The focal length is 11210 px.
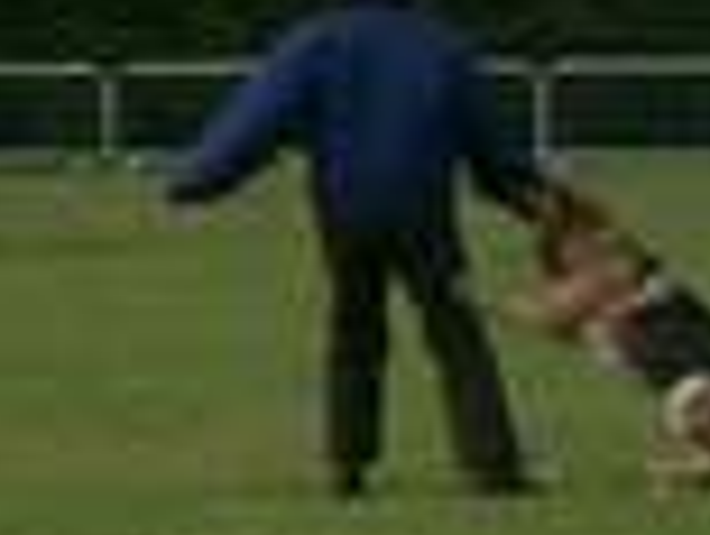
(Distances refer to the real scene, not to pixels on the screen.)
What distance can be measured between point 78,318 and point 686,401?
559 inches

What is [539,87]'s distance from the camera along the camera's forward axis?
68.6 meters

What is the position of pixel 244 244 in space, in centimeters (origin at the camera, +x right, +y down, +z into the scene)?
(-49, -10, 5003)

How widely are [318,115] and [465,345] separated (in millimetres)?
705

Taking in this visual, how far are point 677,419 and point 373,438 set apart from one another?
71 cm

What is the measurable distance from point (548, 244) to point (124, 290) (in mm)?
16973

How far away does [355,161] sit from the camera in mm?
26062

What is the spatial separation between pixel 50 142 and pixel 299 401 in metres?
38.1

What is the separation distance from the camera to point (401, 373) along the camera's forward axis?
110ft

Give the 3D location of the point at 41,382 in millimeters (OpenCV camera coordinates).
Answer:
(-933, 343, 33344)

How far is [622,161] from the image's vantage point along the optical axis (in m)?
68.5

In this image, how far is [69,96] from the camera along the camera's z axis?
6980 cm

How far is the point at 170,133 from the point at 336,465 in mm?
44833

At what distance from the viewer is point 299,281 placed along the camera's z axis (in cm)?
4406

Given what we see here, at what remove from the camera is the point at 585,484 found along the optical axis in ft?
86.1

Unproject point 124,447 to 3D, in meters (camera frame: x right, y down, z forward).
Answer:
(-0.59, 0.46, 28.56)

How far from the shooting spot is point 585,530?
78.7ft

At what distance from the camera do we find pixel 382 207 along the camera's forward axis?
26047 millimetres
